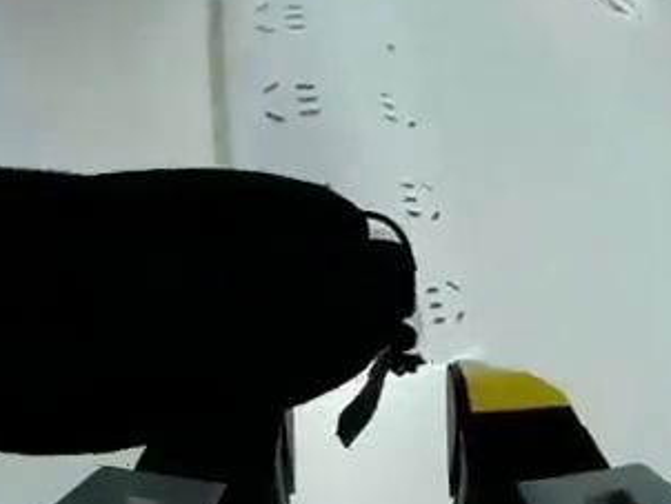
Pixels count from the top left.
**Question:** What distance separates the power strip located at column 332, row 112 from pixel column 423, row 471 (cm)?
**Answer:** About 17.5 cm.

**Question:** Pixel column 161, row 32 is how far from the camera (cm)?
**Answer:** Close to 20.1 cm.

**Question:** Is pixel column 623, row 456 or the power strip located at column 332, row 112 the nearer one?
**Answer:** The power strip located at column 332, row 112 sits closer.

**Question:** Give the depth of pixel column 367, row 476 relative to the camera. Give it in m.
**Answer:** Pixel column 367, row 476 sits about 0.196 m away.

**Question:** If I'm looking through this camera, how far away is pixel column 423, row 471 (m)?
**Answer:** Its depth is about 0.206 m.

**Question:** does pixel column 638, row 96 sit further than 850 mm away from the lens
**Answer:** nope

